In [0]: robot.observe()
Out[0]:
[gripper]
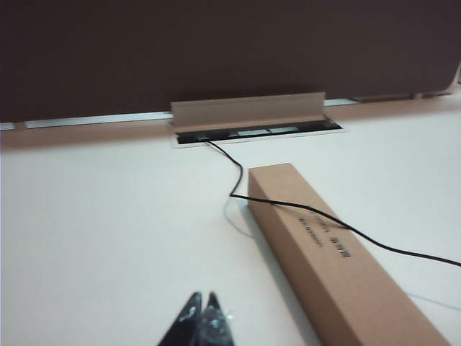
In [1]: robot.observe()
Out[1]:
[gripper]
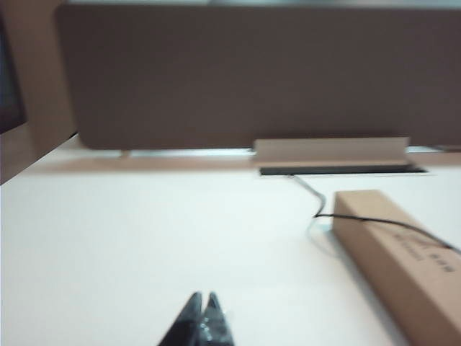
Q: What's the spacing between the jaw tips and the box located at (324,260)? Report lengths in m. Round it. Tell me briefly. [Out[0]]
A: Around 0.25 m to the box located at (324,260).
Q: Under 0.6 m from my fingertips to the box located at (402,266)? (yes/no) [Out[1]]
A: yes
